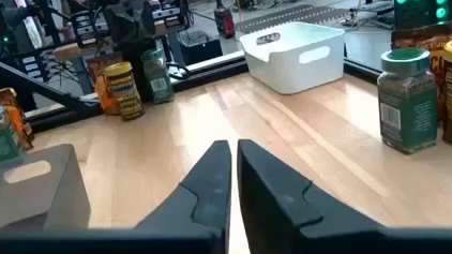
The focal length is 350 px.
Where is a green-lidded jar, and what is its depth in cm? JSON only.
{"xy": [407, 87], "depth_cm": 35.0}
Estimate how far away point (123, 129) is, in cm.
63.3
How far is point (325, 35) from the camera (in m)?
0.655
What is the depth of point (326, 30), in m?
0.650
